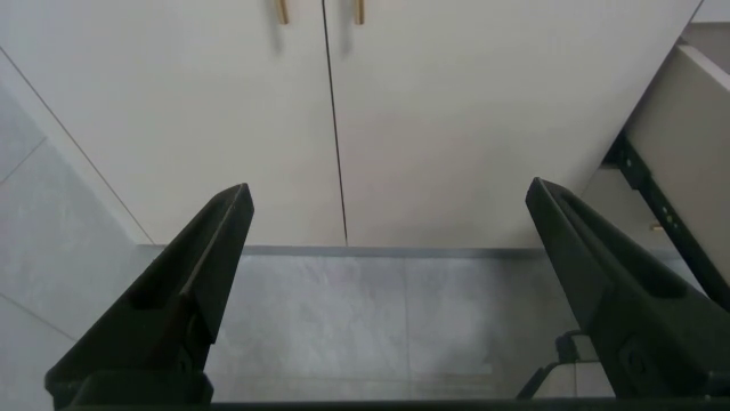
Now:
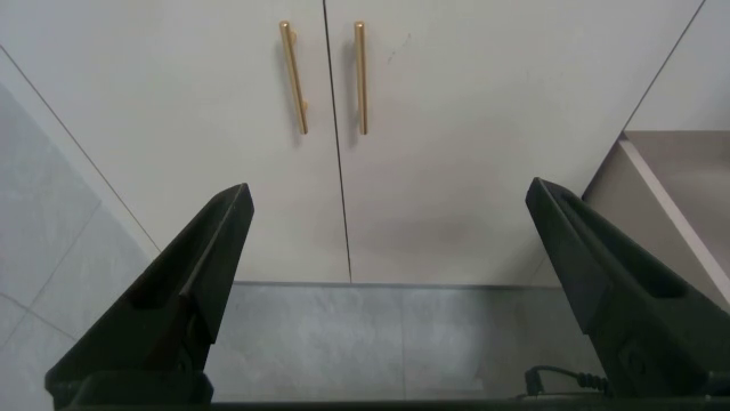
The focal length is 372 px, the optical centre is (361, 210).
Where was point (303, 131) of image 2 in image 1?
[284, 23]
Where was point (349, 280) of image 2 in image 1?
[345, 244]
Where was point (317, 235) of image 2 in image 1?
[307, 183]
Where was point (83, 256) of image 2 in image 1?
[23, 197]
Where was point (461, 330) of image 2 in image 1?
[472, 302]
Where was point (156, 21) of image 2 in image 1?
out of view
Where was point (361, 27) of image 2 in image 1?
out of view
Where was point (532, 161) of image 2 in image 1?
[565, 75]
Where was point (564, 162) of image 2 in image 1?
[603, 77]
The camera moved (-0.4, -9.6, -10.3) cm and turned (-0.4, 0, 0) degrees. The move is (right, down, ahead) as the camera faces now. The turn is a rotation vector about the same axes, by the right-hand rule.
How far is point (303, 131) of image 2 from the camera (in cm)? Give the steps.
Match in image 1: (284, 23)
Lens distortion: small
With the camera's turn undone = (284, 23) rotated by (0.4, 0, 0) degrees = (284, 20)
Parallax in y = 20 - 131 = -111 px
Pixels from centre = 20 - 210 = -190 px
Depth = (focal length * move down - pixels from centre * move ahead) / parallax = (372 * (-9.6) - (-190) * (-10.3)) / (-111) = (-3571.2 - 1957) / (-111) = -5528.2 / (-111) = 49.8 cm
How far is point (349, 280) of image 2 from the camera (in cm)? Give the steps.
Match in image 1: (345, 244)
Lens distortion: small
With the camera's turn undone = (345, 244) rotated by (0.4, 0, 0) degrees = (345, 241)
Parallax in y = 241 - 280 = -39 px
Pixels from centre = 241 - 210 = 31 px
Depth = (focal length * move down - pixels from centre * move ahead) / parallax = (372 * (-9.6) - 31 * (-10.3)) / (-39) = (-3571.2 - (-319.3)) / (-39) = -3251.9 / (-39) = 83.4 cm
